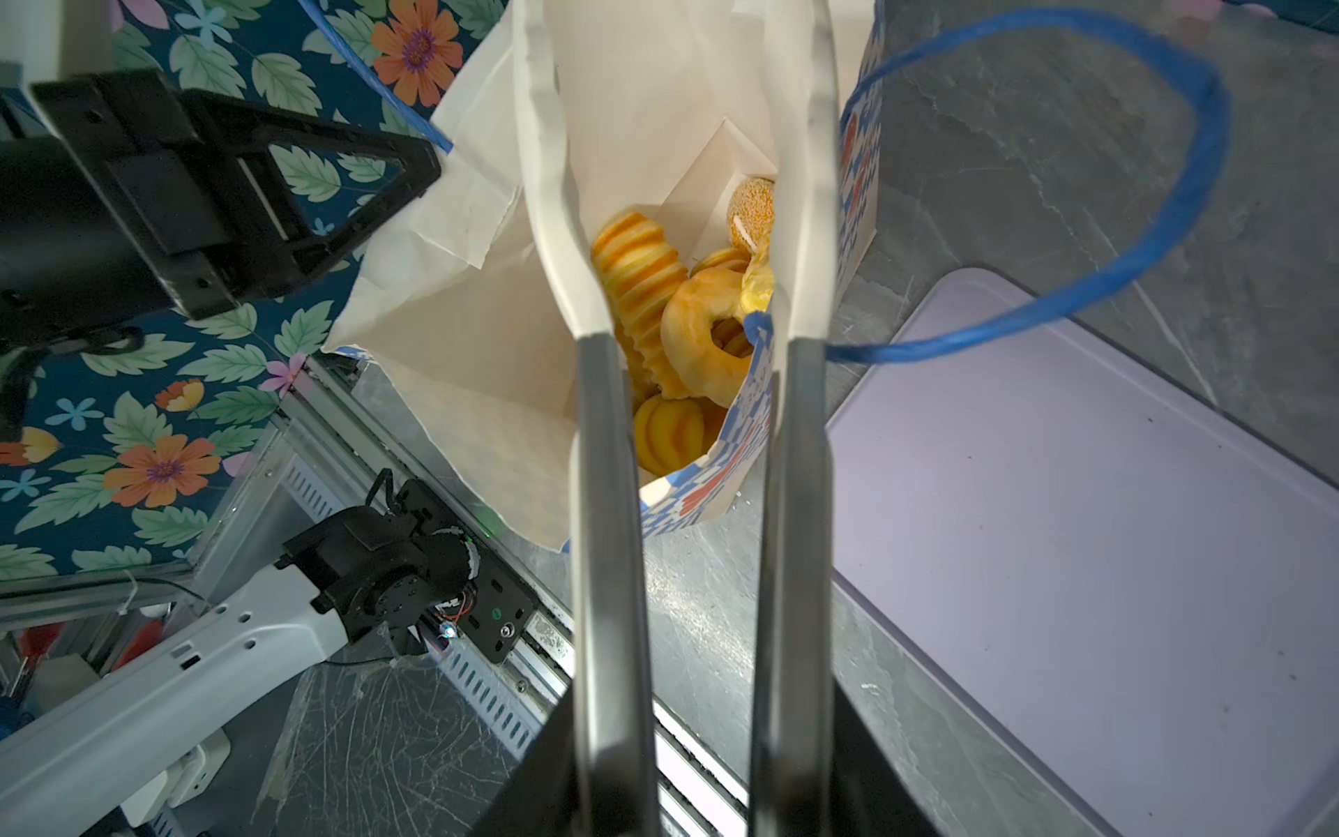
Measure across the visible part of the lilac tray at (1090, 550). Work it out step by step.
Real size ≈ 27.5 cm
Opposite edges: (980, 720), (1243, 430)
Apparent size = √((1243 − 980)² + (720 − 430)²) = 391 px
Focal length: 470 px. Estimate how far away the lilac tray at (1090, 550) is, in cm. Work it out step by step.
Depth = focal length × real size ÷ apparent size = 470 × 27.5 ÷ 391 = 33.1 cm
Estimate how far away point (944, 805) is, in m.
0.35
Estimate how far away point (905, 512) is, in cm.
38.5
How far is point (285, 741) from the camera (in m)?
0.50
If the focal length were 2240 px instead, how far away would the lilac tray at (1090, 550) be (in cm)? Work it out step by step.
Depth = focal length × real size ÷ apparent size = 2240 × 27.5 ÷ 391 = 157.5 cm
